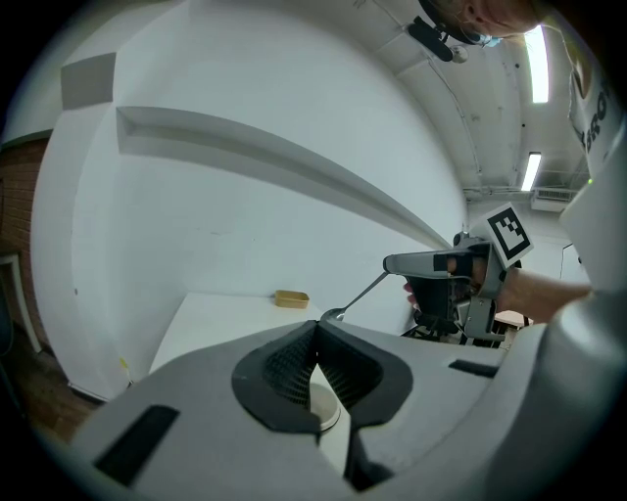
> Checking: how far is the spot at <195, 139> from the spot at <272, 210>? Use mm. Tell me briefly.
roughly 523 mm
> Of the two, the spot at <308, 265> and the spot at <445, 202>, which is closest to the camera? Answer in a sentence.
That would be the spot at <308, 265>.
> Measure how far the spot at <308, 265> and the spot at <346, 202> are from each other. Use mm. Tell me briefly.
Just about 488 mm.
